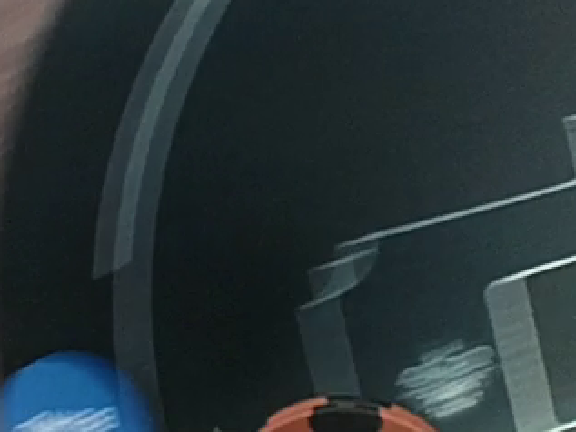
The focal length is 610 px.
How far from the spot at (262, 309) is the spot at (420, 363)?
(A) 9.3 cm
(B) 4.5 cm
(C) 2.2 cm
B
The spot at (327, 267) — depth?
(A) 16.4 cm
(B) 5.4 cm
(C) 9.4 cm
A
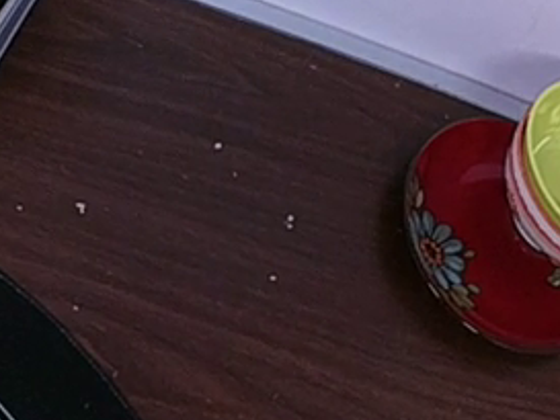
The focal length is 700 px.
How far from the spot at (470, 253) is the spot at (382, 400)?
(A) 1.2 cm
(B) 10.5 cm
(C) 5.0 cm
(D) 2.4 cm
B
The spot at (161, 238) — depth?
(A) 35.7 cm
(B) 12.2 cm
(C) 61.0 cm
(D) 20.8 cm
A
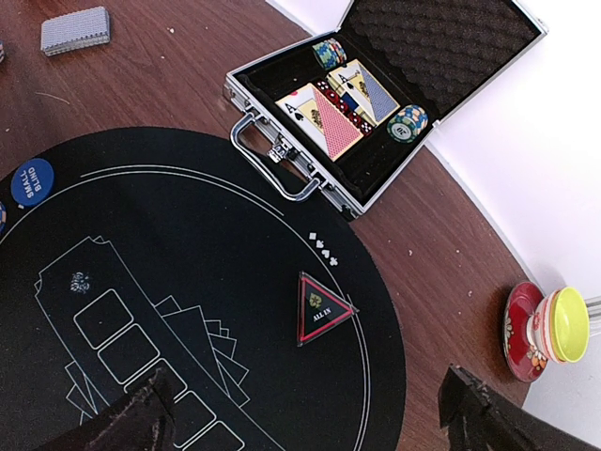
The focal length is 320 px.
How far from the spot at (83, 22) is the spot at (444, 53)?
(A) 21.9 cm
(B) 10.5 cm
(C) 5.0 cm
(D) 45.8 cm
D
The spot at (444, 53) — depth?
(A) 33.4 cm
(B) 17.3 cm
A
